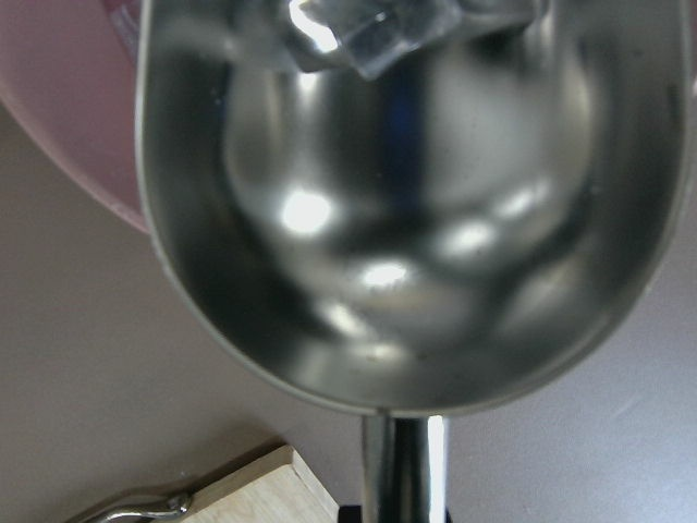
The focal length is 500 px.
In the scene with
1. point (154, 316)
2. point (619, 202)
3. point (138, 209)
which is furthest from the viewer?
point (154, 316)

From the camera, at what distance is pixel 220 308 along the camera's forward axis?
0.098 m

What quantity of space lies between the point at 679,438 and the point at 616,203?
28.6 centimetres

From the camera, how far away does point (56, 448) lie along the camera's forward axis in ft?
0.835

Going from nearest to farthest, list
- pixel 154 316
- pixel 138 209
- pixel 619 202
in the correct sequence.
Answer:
pixel 619 202, pixel 138 209, pixel 154 316

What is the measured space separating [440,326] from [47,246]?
0.191 m

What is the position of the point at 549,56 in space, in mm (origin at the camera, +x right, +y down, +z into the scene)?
(42, -43, 105)

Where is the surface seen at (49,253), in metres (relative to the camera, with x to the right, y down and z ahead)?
(-0.133, -0.003, 0.222)

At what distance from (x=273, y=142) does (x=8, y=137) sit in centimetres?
15.9

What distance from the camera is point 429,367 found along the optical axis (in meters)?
0.103

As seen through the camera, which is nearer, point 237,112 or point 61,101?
point 237,112

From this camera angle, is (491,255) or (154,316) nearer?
(491,255)

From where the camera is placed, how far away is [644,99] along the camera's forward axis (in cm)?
9.3

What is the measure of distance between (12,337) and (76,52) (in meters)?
0.159

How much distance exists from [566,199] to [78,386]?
238 millimetres

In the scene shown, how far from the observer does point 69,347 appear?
0.237 m

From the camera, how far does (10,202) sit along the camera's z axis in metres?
0.213

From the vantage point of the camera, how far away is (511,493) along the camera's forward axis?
0.304 meters

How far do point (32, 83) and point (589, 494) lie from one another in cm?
35.2

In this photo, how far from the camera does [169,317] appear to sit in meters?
0.239

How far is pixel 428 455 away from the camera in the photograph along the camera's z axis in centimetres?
10.2

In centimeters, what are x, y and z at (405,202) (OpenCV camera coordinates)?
(1.3, -1.3, 11.3)
